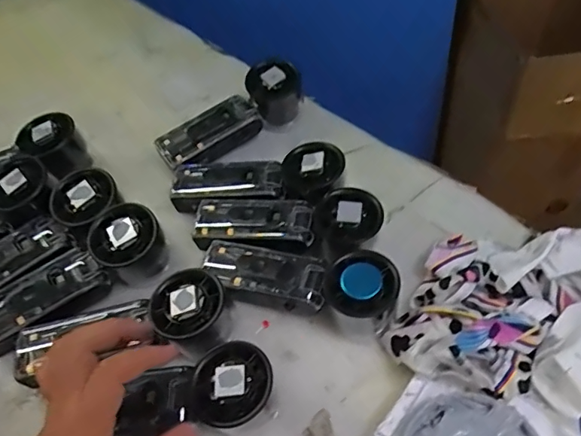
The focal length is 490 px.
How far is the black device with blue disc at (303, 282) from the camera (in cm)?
41.9
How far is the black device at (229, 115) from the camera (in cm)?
52.0
